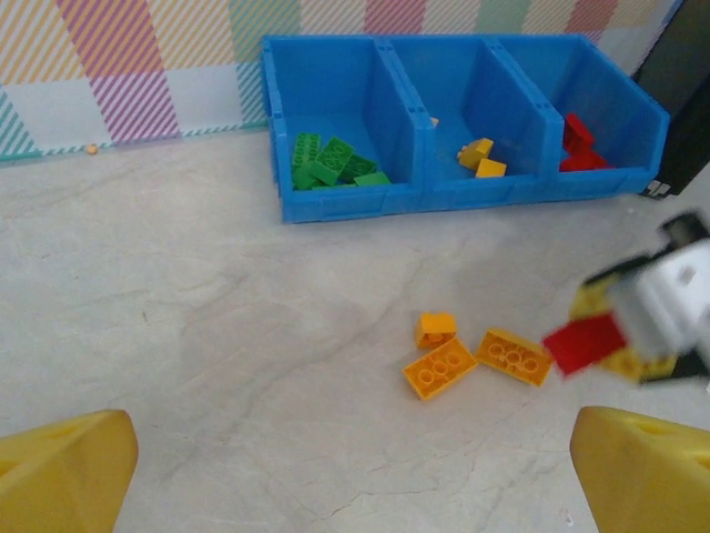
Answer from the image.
**If this photo were rotated a quarter turn clockwise, would the green lego located at (331, 161) end up above or below the red block located at (585, 341)?**
above

**Once the image is turned upside down by a half-turn rotation, is the green lego located at (331, 161) on the right or left of the red block located at (585, 341)?**
right

**Suppose the blue three-compartment plastic tray located at (368, 91) and the green lego located at (331, 161) traded containers that were each made to measure. Which would end up with spare room, the green lego located at (331, 161) or the blue three-compartment plastic tray located at (368, 91)?**
the green lego

**Treating the image as a 2D array with row 0 at the bottom, is the green lego located at (331, 161) in a higher-numbered row than the red block located at (585, 341)?**
yes

